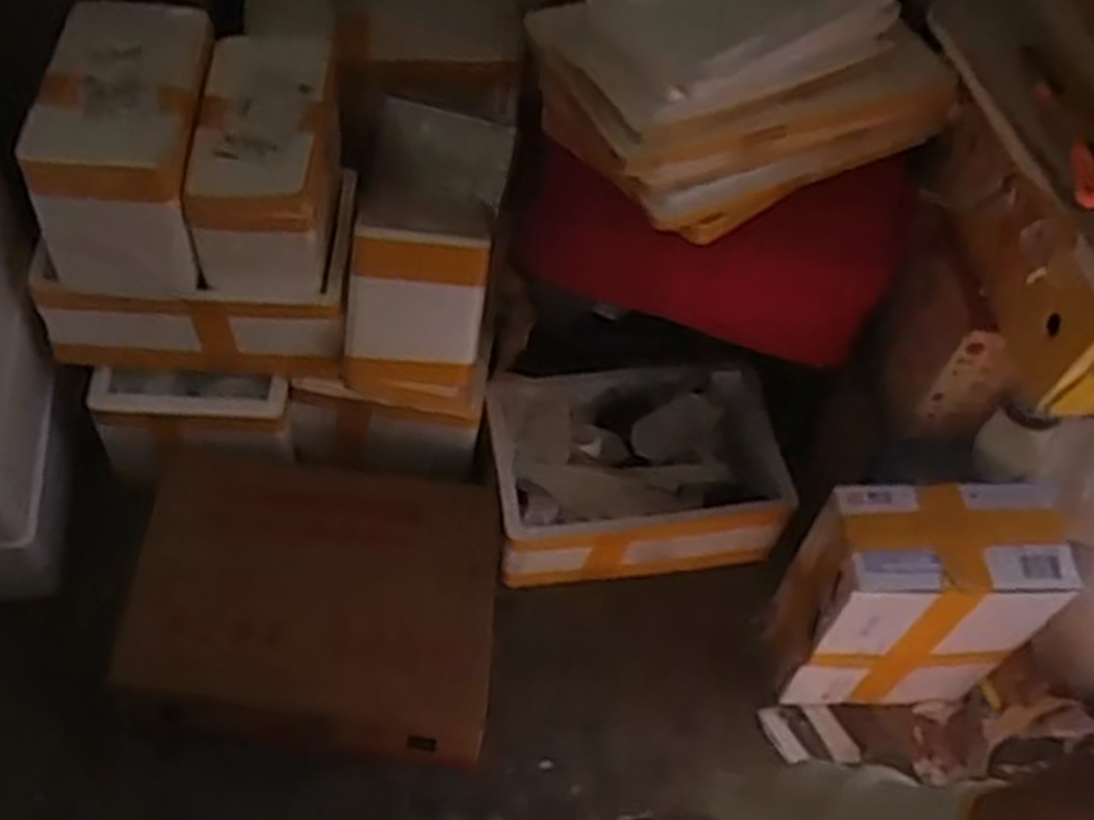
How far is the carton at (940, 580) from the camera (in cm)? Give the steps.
Endpoints: (775, 594), (1075, 594)
Physical size: about 31.1 cm
Apparent size = 1075 - 775 = 300 px
Focal length: about 1060 px
Distance = focal length * physical size / apparent size = 1060 * 31.1 / 300 = 109.9 cm
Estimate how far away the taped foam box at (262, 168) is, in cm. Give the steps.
Endpoints: (261, 35), (261, 301)
Physical size: about 27.8 cm
Apparent size = 301 - 35 = 266 px
Distance = focal length * physical size / apparent size = 1060 * 27.8 / 266 = 110.8 cm
